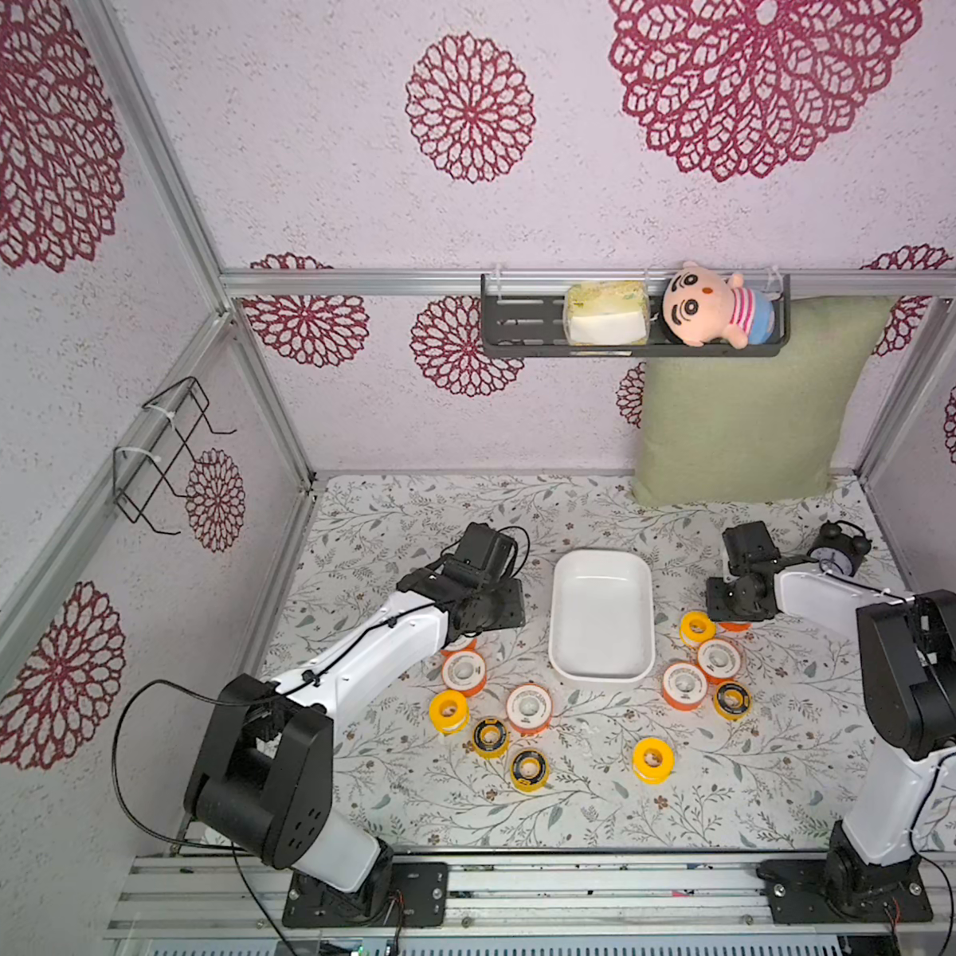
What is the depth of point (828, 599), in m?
0.636
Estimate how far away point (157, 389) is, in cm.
82.7
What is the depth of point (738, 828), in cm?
81.2
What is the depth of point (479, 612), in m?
0.679
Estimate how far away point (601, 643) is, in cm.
98.0
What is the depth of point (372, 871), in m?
0.651
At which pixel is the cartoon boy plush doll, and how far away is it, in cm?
(702, 307), 85.8 cm
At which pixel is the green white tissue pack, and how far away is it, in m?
(597, 315), 0.922 m
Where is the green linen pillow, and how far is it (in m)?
(712, 427), 1.032 m
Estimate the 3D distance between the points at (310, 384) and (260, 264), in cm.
22.8
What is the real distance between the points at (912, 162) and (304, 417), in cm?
109.8
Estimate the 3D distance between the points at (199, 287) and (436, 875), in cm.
93.0
